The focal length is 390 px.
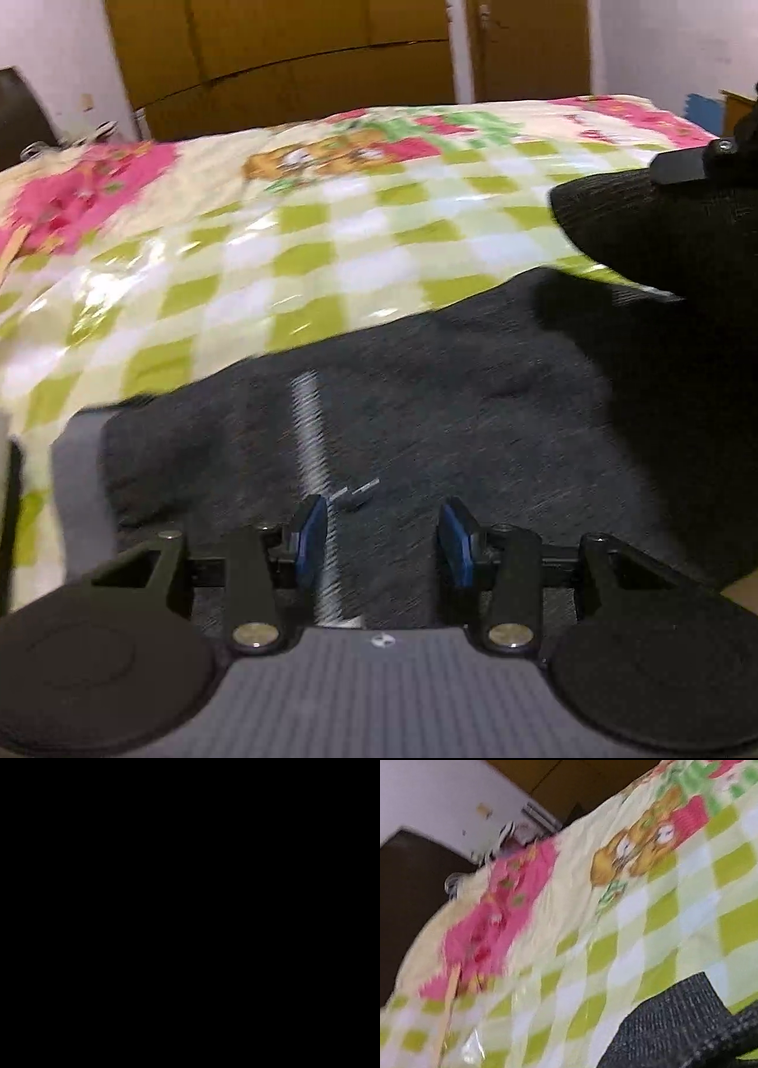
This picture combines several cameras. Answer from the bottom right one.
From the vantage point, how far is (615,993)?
1.420 ft

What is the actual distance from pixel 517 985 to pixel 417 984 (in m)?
0.406

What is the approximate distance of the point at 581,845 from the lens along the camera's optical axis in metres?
1.110

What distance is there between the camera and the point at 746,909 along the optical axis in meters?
0.341

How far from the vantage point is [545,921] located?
0.867 m

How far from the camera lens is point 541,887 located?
1129 mm

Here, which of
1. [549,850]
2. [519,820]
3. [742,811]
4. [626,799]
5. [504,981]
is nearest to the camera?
[742,811]

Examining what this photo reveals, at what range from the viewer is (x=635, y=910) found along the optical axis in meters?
0.542

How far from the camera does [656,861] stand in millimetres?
599

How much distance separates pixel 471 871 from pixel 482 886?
11.75 inches

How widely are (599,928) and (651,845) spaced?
19.3 cm

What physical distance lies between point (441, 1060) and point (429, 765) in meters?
1.836

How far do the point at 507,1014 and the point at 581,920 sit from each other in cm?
22.5

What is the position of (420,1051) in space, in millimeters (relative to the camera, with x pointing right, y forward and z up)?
(-324, 757, -280)

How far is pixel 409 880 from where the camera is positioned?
1414 millimetres

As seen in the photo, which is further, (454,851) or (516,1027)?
(454,851)

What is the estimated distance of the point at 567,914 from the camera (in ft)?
2.727

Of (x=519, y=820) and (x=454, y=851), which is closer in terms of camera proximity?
(x=454, y=851)

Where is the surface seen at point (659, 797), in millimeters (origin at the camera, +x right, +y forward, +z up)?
(203, 863, 275)

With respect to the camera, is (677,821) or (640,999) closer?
(640,999)

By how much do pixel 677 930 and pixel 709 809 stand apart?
24.5 cm

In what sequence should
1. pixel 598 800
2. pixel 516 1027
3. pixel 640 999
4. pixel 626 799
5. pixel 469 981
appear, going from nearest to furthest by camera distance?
pixel 640 999, pixel 516 1027, pixel 469 981, pixel 626 799, pixel 598 800

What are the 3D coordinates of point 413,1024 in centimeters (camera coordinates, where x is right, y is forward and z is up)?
(-36.3, 82.6, -24.0)
